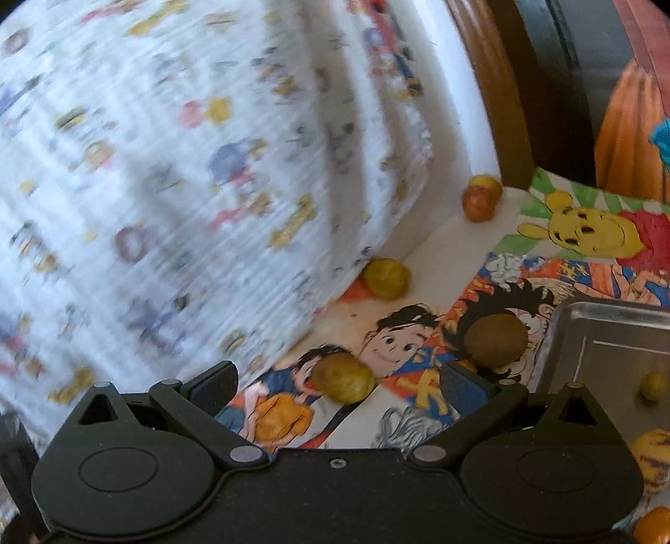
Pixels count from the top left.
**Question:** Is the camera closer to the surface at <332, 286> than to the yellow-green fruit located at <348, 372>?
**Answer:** no

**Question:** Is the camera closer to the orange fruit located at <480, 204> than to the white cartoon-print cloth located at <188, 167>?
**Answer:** no

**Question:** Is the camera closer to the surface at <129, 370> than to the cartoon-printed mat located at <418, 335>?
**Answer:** yes

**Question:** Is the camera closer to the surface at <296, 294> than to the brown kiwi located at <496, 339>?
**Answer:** no

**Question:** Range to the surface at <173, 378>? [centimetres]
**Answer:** about 29.3 centimetres

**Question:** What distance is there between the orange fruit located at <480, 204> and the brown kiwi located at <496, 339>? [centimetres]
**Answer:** about 30.3 centimetres

